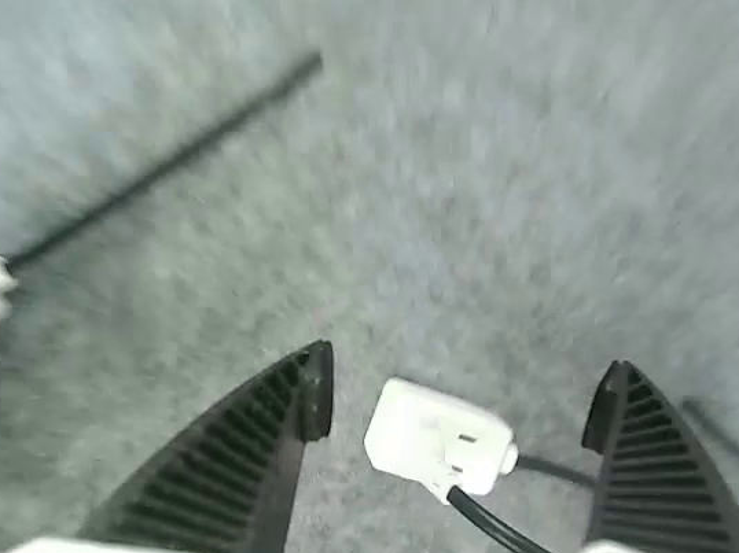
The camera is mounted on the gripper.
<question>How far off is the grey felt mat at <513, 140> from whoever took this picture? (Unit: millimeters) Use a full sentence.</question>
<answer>The z-distance from the camera to the grey felt mat at <513, 140> is 235 millimeters.</answer>
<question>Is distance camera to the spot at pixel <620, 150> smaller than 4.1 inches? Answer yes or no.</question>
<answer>No.</answer>
